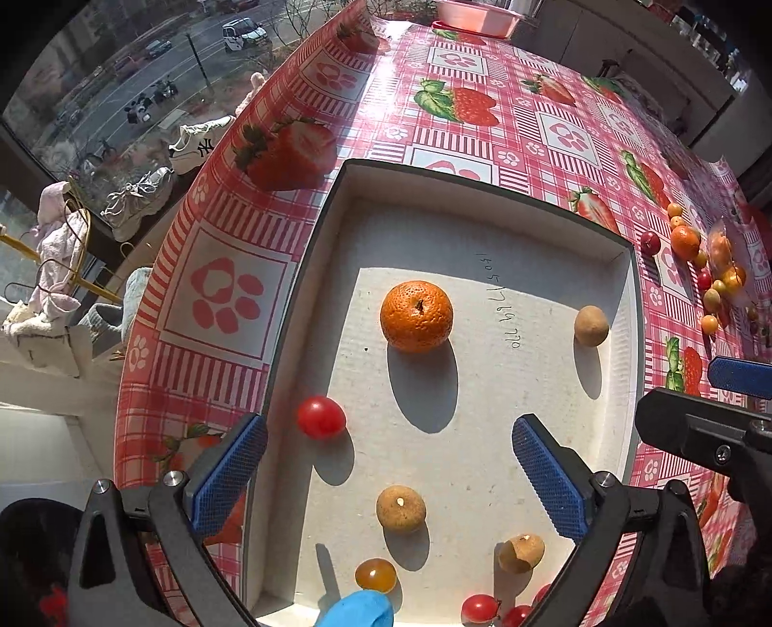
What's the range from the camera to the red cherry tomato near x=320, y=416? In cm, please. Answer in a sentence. In camera coordinates, the red cherry tomato near x=320, y=416 has a depth of 13.7 centimeters.
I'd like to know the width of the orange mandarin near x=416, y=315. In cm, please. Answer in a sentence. The orange mandarin near x=416, y=315 is roughly 3.6 centimeters across.
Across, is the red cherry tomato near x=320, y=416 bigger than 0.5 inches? yes
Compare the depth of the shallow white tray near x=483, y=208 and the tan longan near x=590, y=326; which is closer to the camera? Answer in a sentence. The shallow white tray near x=483, y=208 and the tan longan near x=590, y=326 differ in depth, and the closer of them is the tan longan.
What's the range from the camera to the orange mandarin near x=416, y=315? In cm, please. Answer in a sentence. The estimated depth of the orange mandarin near x=416, y=315 from the camera is 13.7 centimeters.
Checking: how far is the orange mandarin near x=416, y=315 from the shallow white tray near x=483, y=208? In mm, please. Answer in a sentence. The distance of the orange mandarin near x=416, y=315 from the shallow white tray near x=483, y=208 is about 93 millimeters.
